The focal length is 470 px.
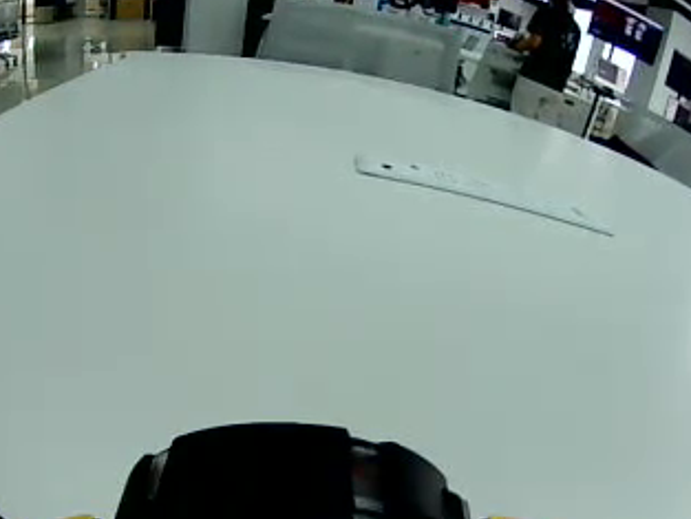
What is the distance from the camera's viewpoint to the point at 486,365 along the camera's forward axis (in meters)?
0.24

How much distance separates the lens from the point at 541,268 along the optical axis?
1.155 ft

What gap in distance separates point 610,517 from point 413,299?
16.7cm

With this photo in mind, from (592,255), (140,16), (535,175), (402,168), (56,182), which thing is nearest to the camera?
(56,182)

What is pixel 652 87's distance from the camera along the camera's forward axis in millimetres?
2932

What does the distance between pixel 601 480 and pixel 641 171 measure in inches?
38.54

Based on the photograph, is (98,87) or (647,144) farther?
(647,144)

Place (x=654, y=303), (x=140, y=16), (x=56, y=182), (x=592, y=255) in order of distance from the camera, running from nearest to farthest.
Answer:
(x=56, y=182) → (x=654, y=303) → (x=592, y=255) → (x=140, y=16)

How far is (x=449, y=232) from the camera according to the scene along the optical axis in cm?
36.4

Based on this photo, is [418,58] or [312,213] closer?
[312,213]

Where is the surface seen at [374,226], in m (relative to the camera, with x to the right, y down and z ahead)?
(0.021, -0.025, 0.347)

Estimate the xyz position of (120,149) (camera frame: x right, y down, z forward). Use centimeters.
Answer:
(-20.9, -10.9, 39.3)

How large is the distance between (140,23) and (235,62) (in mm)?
5579

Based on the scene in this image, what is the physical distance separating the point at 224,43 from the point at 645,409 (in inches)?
204.01

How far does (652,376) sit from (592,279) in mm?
114

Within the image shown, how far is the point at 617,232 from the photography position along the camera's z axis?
0.48 metres

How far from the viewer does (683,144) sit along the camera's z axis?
1442 millimetres

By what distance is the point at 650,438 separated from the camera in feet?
0.69

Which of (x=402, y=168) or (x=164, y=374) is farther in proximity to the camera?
(x=402, y=168)

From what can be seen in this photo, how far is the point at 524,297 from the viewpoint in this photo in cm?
30.8

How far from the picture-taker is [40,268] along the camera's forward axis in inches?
9.03

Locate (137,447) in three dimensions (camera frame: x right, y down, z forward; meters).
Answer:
(-0.080, 0.071, 0.155)

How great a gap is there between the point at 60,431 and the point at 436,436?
0.524 feet
